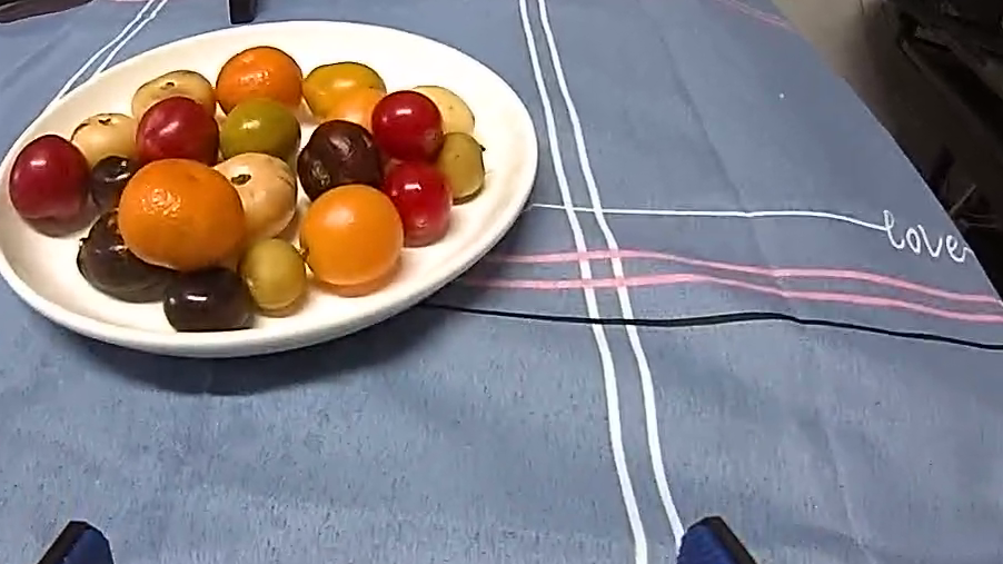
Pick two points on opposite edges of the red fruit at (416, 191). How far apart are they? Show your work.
Physical size ≈ 3.3 cm
Edge pixels: (404, 162), (437, 238)
Size in the image = √((437 − 404)² + (238 − 162)²) = 83 px
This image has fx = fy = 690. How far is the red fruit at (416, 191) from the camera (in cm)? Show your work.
Depth = focal length × physical size / size in the image = 690 × 3.3 / 83 = 27.4 cm
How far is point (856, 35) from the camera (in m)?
1.031
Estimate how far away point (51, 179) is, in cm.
26.9
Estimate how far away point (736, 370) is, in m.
0.232
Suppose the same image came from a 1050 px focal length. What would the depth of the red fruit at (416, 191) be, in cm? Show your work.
Depth = focal length × physical size / size in the image = 1050 × 3.3 / 83 = 41.7 cm
